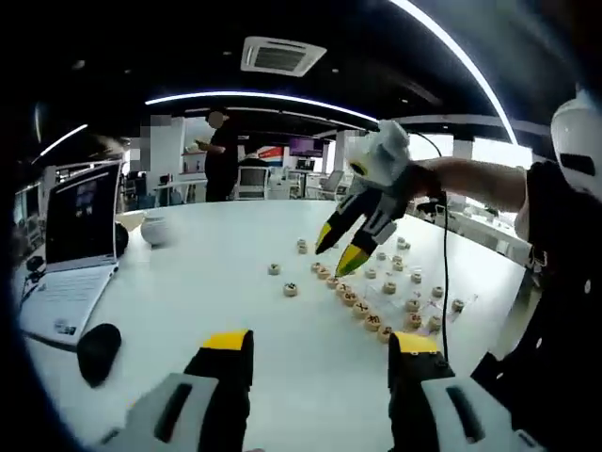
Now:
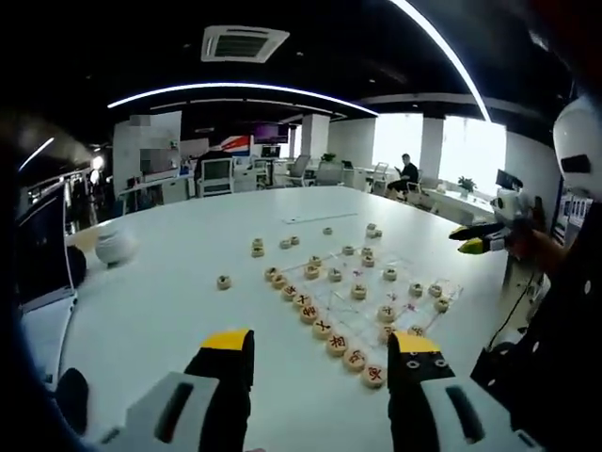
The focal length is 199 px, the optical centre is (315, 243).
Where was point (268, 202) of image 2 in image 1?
[306, 211]
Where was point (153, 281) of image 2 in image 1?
[203, 263]
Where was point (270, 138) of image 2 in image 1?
[305, 152]
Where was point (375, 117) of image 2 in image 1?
[407, 137]
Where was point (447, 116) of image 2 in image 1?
[476, 138]
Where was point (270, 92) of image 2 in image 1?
[306, 106]
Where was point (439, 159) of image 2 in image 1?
hidden
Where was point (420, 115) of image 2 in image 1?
[451, 137]
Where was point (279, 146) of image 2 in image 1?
[314, 160]
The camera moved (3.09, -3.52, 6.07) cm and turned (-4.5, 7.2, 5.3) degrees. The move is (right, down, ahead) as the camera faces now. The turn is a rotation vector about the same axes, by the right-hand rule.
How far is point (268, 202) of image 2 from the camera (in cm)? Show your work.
Match in image 1: (306, 211)
Lens distortion: small
Corrected for the turn = (306, 211) rotated by (4.5, -7.2, -5.3) degrees = (277, 196)
Parallax in x = 277 - 268 = 9 px, too small to triangulate
Depth by eye ~ 83.1 cm
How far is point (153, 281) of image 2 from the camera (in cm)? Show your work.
Match in image 1: (203, 263)
Lens distortion: too large to triangulate
Depth by eye ~ 28.6 cm
